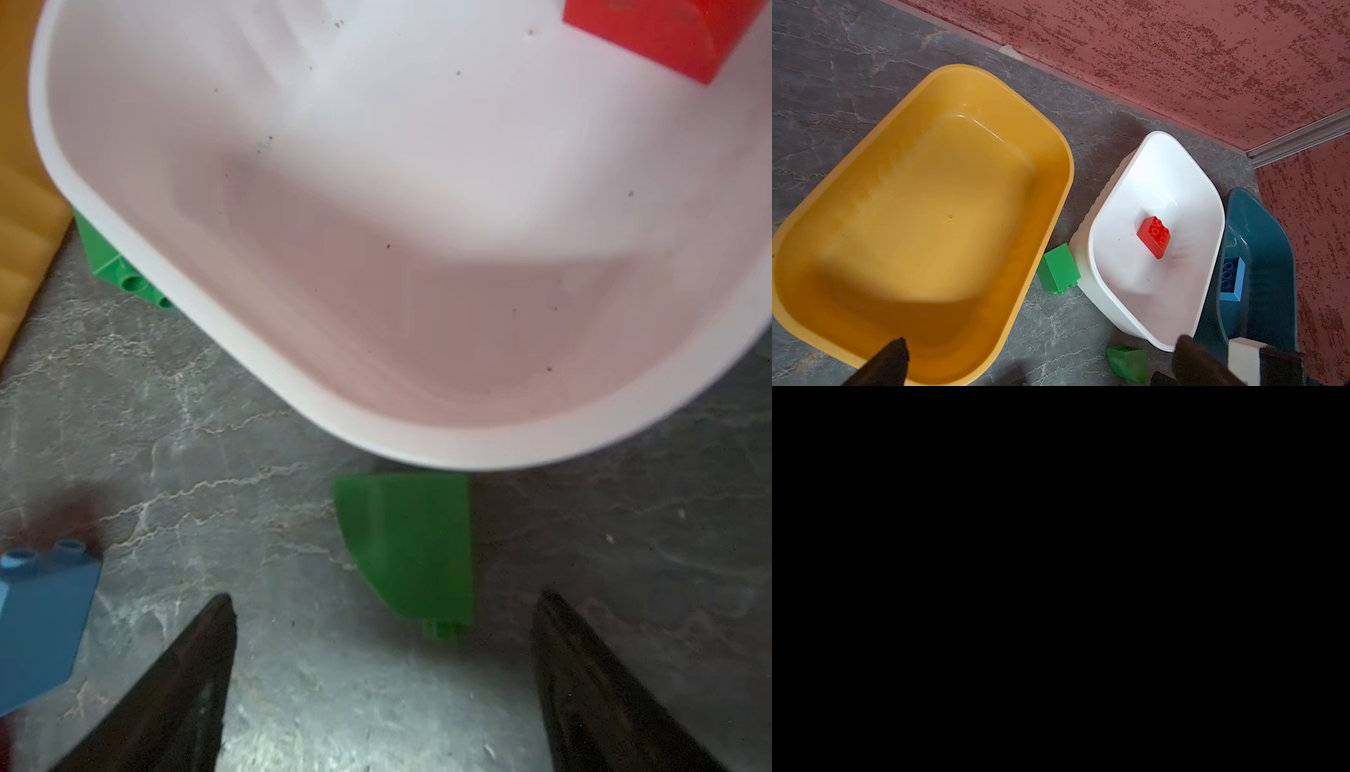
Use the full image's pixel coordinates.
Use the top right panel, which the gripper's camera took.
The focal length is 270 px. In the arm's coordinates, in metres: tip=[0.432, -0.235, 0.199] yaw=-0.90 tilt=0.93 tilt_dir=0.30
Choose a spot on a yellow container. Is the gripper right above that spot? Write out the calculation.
Yellow container: pixel (916, 380)
Going straight down, the gripper lands at: (949, 330)
Error right in the image ≈ -0.027 m
Error up in the image ≈ -0.024 m
Image right, in the arm's axes = (cos(yaw), sin(yaw)) = (cos(-0.90), sin(-0.90)) = (0.622, -0.783)
Image up, in the arm's axes = (-sin(yaw), cos(yaw)) = (0.783, 0.622)
Move = error right × image right + error up × image up = -0.027 × (0.622, -0.783) + (-0.024) × (0.783, 0.622) = (-0.036, 0.006) m
Target = tip + move = (0.432, -0.235) + (-0.036, 0.006) = (0.396, -0.229) m
Length of the move = √((-0.036)² + 0.006²) = 0.036 m
Lined up (within 0.02 m)? 0.036 ≥ 0.02, so no
